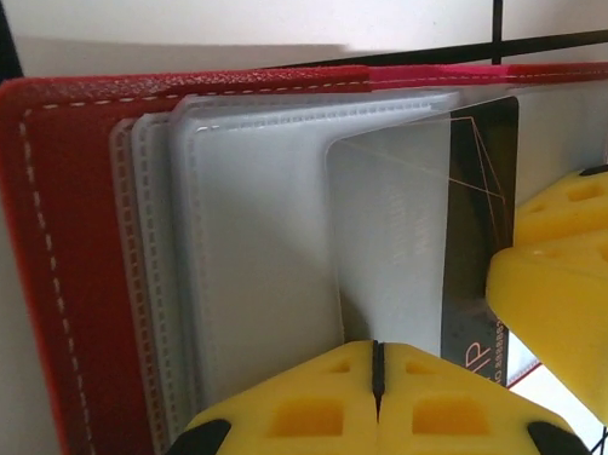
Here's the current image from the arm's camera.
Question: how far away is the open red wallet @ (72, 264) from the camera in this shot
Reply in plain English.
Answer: Looking through the camera, the open red wallet @ (72, 264) is about 6.3 centimetres away.

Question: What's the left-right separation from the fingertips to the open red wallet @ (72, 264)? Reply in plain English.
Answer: To line the gripper up with the open red wallet @ (72, 264), it needs to move 4.1 centimetres left.

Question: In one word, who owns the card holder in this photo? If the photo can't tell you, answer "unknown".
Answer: Unknown

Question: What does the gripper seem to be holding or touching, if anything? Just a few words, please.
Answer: Possibly a clear plastic card

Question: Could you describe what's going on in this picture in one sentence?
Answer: Yellow gripper fingers reach over an open red card holder with clear plastic sleeves and a partly transparent card with a black strip.

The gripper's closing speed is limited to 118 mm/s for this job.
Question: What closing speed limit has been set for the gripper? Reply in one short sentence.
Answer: The gripper's closing speed is limited to 118 mm/s.

